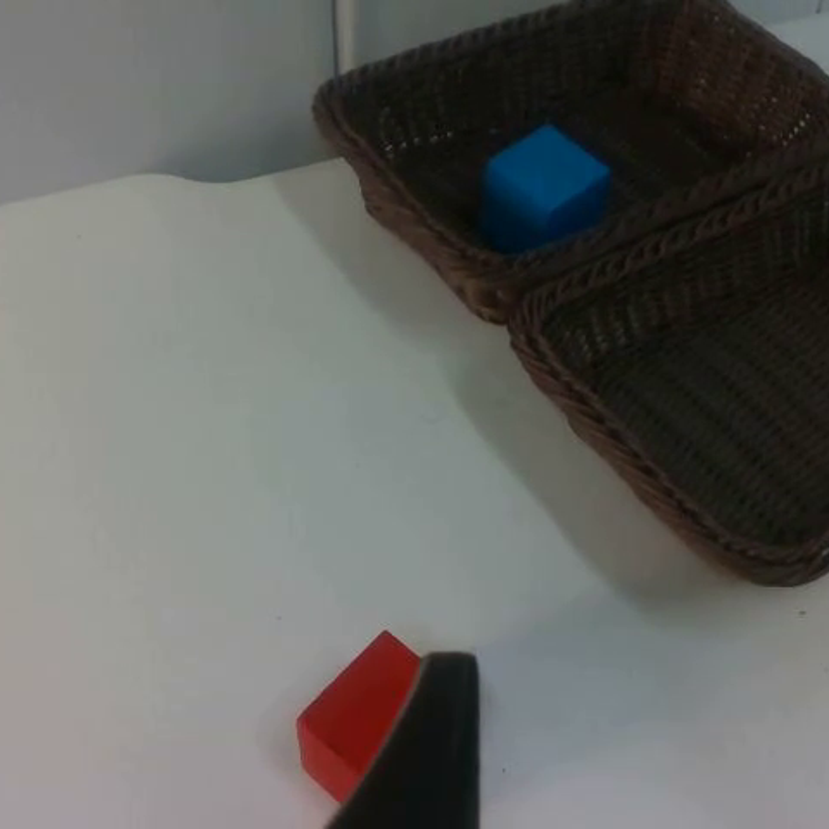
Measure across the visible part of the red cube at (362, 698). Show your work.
True size ≈ 6.4 cm
Edge pixels: (311, 776), (401, 641)
Apparent size = √((401 − 311)² + (776 − 641)²) = 162 px
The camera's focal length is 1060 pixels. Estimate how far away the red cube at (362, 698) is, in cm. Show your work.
Distance = focal length × true size ÷ apparent size = 1060 × 6.4 ÷ 162 = 41.9 cm
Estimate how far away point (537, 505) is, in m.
0.521
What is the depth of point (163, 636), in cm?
46.7
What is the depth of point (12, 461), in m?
0.523
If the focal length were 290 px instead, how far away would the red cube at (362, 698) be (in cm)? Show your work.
Distance = focal length × true size ÷ apparent size = 290 × 6.4 ÷ 162 = 11.5 cm
